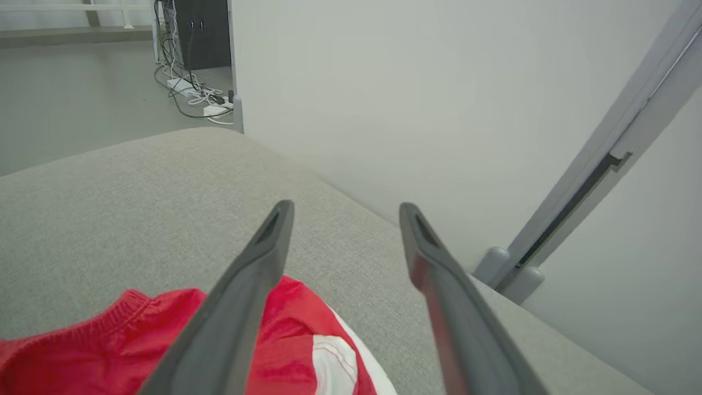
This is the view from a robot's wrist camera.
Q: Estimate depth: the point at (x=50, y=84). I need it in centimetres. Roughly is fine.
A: 143
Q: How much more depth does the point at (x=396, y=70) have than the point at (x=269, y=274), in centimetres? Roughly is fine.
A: 47
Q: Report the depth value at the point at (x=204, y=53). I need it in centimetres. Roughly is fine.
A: 177
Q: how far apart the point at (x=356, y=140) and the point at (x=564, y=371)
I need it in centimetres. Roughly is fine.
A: 58
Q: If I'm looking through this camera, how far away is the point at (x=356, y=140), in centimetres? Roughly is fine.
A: 69
